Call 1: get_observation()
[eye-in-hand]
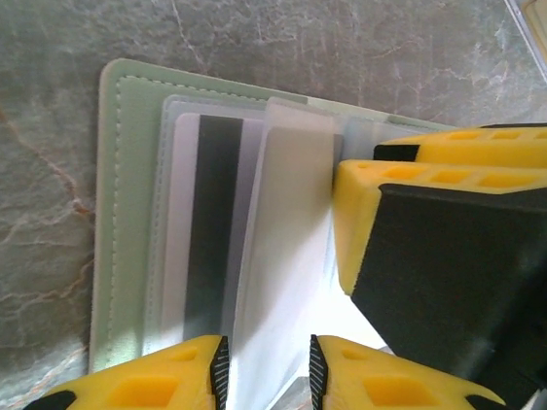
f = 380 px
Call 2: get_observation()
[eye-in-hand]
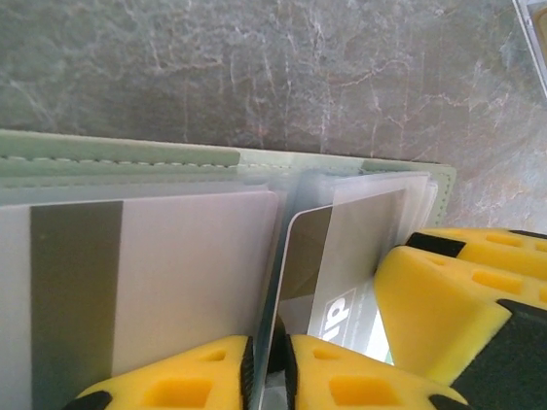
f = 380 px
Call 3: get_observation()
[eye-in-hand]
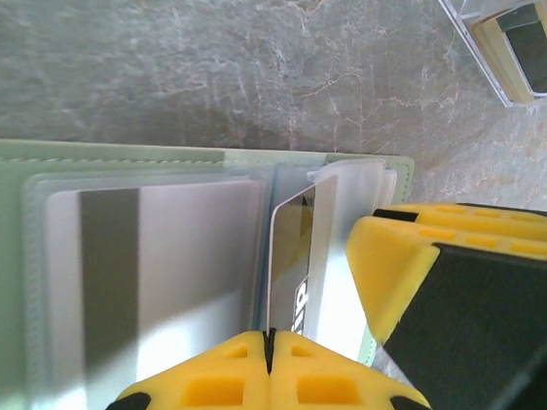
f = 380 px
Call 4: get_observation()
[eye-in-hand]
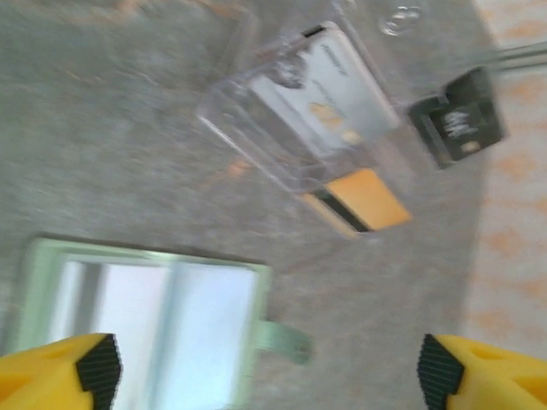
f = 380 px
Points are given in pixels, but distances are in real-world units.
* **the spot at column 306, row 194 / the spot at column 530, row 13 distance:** 56 centimetres.
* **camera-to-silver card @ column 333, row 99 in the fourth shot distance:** 24 centimetres.
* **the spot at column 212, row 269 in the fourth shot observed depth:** 24 centimetres.
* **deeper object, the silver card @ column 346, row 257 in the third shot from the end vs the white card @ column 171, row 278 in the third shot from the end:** The silver card.
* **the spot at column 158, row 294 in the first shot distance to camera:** 10 centimetres.
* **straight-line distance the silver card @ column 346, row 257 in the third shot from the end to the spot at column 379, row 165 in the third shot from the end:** 3 centimetres.
